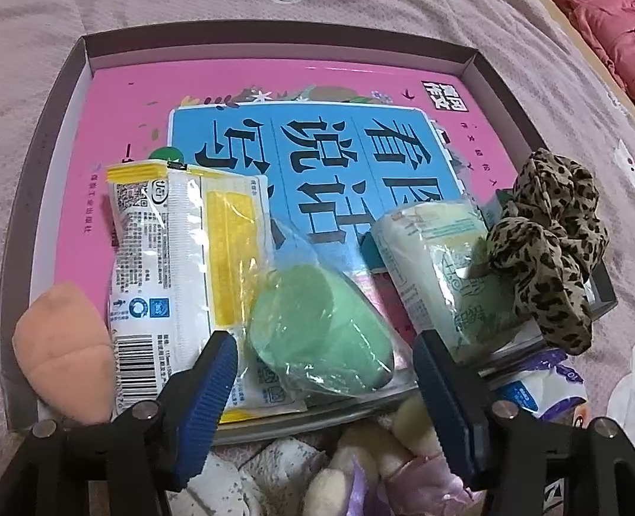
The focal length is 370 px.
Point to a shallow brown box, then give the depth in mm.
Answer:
(53, 137), 148 mm

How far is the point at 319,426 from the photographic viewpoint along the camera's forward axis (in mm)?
113

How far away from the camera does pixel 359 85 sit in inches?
9.08

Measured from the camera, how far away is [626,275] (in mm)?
237

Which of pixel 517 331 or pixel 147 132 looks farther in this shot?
pixel 147 132

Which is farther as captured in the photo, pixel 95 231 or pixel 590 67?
pixel 590 67

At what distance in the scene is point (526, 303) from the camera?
120mm

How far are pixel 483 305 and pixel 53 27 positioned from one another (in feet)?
1.142

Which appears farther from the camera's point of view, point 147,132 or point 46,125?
point 147,132

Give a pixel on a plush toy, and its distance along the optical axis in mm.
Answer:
(362, 499), 85 mm

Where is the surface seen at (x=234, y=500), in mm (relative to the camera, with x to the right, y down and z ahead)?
(-29, 83, 103)

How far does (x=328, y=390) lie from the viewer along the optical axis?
0.380 ft

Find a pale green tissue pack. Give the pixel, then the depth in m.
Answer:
(426,256), 0.152 m

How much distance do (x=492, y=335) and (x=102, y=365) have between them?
0.153 meters

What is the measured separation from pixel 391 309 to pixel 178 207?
10.5 centimetres

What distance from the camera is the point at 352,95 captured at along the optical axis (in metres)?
0.225

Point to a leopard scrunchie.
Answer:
(548, 237)

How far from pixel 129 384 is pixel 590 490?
14.2cm

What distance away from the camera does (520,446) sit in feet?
0.203

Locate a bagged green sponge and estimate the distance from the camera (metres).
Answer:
(314,333), 0.115 metres

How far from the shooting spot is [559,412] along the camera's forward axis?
0.131 meters

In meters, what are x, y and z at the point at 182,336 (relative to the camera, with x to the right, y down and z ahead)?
(-0.050, 0.030, 0.128)

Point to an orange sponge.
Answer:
(62, 351)
